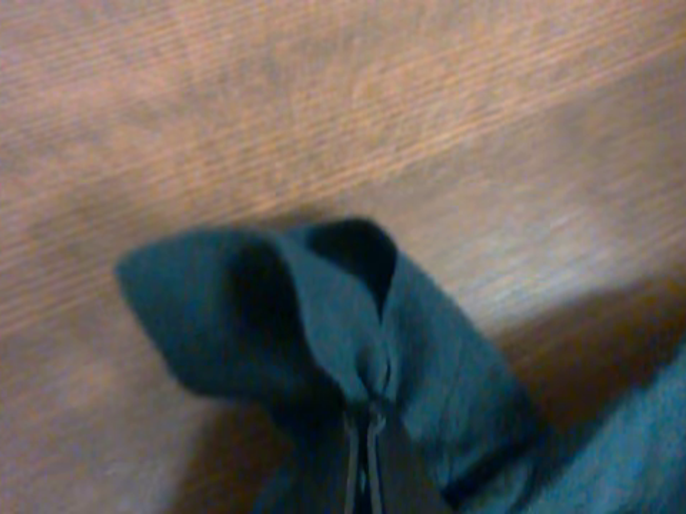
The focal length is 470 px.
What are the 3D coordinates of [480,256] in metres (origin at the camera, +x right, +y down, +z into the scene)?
(0.039, 0.000, 0.130)

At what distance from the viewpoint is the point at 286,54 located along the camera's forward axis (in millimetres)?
127

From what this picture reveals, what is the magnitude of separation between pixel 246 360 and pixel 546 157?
102 mm

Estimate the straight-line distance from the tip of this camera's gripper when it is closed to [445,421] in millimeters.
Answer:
36

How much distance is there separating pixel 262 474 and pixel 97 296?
0.203ft

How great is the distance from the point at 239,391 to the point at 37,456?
0.050m

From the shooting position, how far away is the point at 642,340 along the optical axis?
0.439 feet

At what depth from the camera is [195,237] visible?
121 mm

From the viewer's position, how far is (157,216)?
122 millimetres

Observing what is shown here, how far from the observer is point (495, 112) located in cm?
13.2

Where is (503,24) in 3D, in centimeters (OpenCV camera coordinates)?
(4.7, -6.8, 13.3)

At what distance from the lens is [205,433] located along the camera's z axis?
0.121 m

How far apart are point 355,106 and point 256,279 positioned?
54 millimetres

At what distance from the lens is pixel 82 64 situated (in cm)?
12.1

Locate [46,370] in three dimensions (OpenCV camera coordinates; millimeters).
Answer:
(-73, 28, 118)

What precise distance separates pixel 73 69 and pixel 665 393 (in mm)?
187

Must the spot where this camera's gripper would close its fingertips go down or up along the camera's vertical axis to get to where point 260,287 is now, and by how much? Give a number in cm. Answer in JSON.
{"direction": "up", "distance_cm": 2.6}

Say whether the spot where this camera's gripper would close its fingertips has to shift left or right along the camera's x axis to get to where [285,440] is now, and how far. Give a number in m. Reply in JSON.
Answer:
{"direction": "left", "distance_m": 0.020}

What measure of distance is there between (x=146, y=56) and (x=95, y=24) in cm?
1.5

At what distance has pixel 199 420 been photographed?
121 millimetres

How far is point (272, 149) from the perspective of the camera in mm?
125

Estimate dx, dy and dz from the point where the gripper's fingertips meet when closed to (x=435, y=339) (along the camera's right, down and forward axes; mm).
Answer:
(20, -12, 26)
